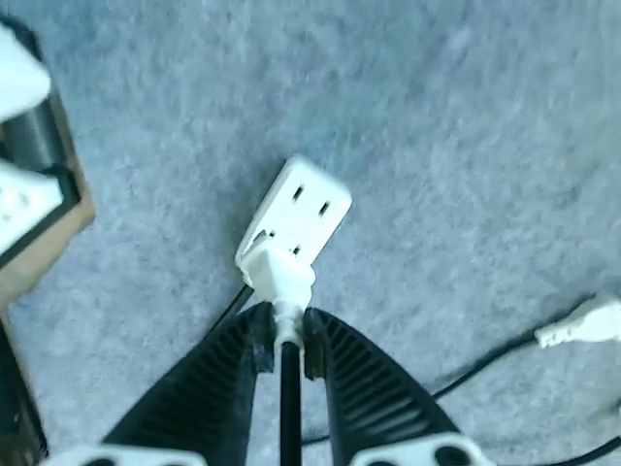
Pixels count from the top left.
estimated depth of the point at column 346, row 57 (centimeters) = 17.4
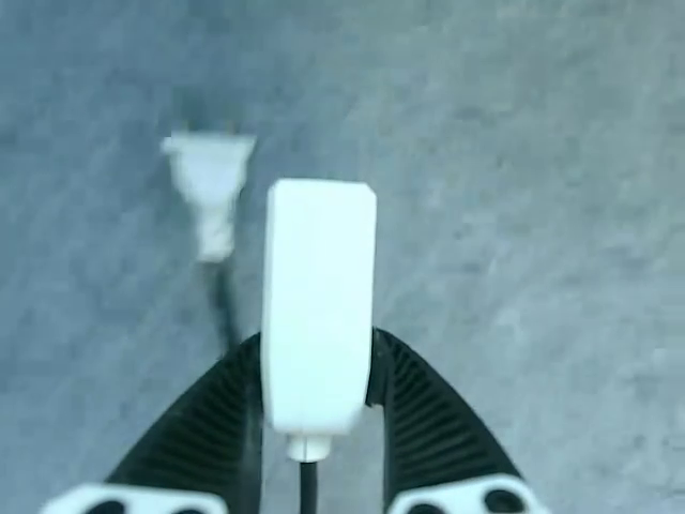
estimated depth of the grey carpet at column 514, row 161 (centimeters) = 15.4
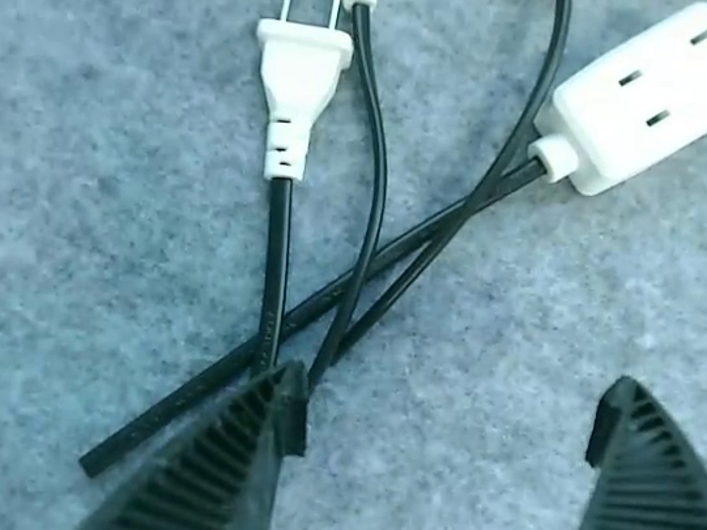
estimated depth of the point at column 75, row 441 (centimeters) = 13.2
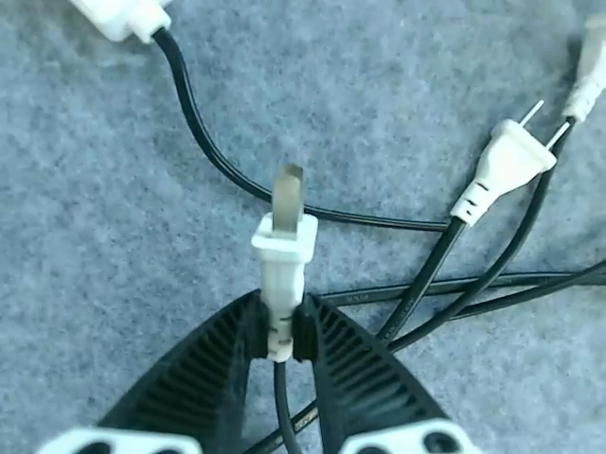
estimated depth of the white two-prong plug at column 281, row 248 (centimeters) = 9.4
